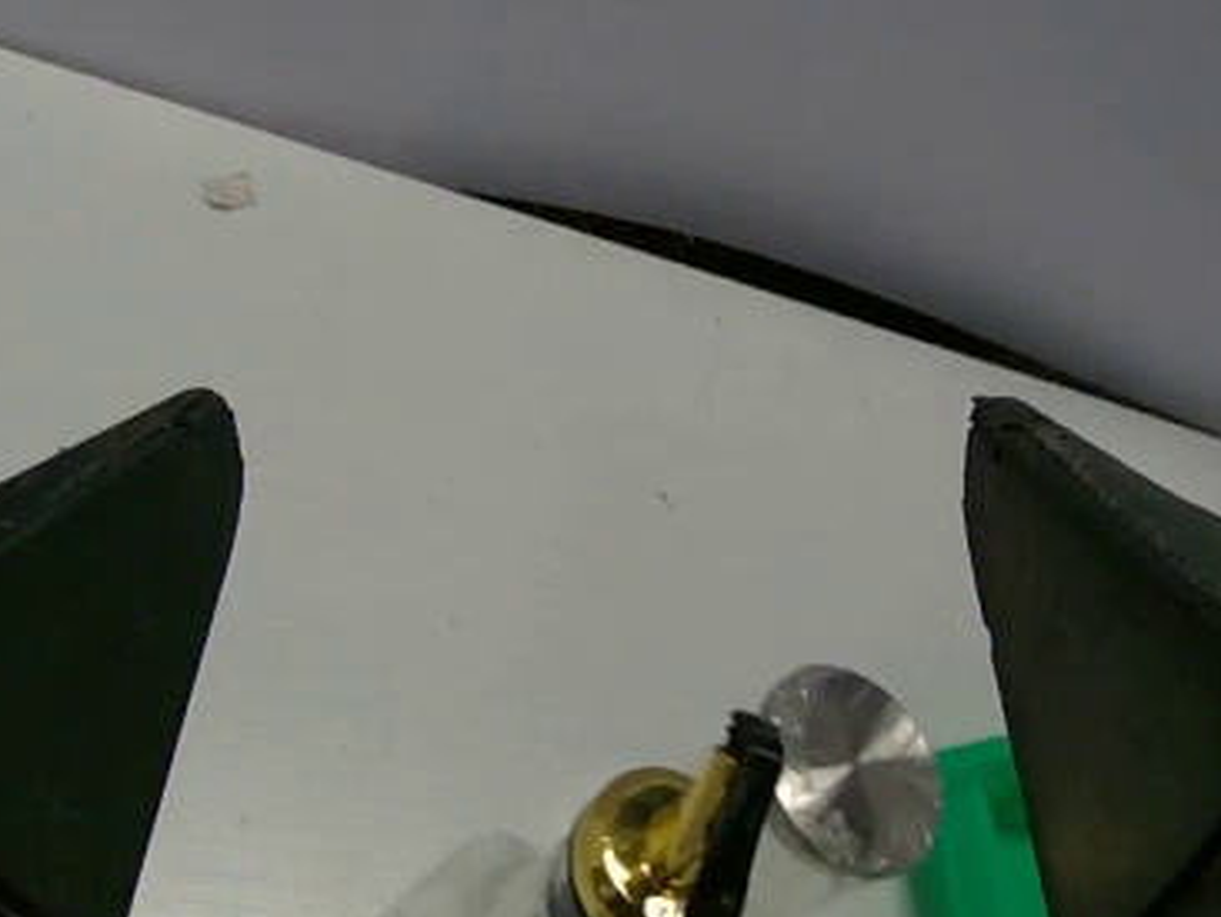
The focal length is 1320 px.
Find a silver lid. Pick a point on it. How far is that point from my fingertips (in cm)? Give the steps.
Where the fingertips would meet: at (594, 423), depth ≈ 14.9 cm
Silver lid: at (855, 811), depth ≈ 40.9 cm
Ahead = object depth - fingertip depth = 40.9 - 14.9 = 26.0 cm
Right of the fingertips ≈ 7.2 cm
Down from the fingertips ≈ 15.1 cm
Straight-line distance = √(ahead² + right² + down²) = √(26.0² + 7.2² + 15.1²) = 30.9 cm
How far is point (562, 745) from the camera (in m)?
0.547
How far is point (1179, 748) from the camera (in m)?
0.089
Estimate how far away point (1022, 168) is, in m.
0.785
